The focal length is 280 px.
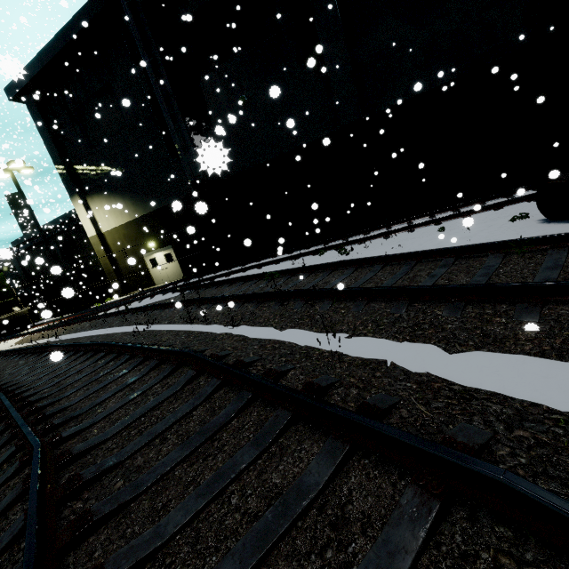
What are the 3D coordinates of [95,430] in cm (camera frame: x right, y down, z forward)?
(-250, 194, 377)

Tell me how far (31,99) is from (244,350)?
26.0 m

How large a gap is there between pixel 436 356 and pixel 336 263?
495cm

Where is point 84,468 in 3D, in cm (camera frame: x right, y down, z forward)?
(-215, 199, 306)

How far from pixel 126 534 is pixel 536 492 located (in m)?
2.68

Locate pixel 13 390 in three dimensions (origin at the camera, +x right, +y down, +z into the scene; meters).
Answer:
(-6.30, 2.47, 6.62)

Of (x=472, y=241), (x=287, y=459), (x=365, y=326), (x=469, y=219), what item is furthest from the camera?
(x=472, y=241)

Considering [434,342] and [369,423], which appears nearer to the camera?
[369,423]

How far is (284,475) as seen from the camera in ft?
7.32

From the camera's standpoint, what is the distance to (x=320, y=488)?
6.51 feet

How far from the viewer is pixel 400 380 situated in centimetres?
291

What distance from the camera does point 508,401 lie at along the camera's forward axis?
7.55 ft

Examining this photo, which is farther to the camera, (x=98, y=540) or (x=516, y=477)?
(x=98, y=540)

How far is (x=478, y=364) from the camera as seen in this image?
2.85 metres

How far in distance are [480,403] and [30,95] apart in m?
28.8

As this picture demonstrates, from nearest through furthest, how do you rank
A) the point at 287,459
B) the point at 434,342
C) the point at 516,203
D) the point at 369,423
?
the point at 369,423
the point at 287,459
the point at 434,342
the point at 516,203

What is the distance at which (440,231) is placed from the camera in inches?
350

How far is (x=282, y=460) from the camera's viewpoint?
7.79 feet

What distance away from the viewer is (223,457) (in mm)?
2611

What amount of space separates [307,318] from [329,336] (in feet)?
3.08

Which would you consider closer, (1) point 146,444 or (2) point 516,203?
(1) point 146,444

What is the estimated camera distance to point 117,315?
1248 centimetres

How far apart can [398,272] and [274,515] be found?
5149 mm
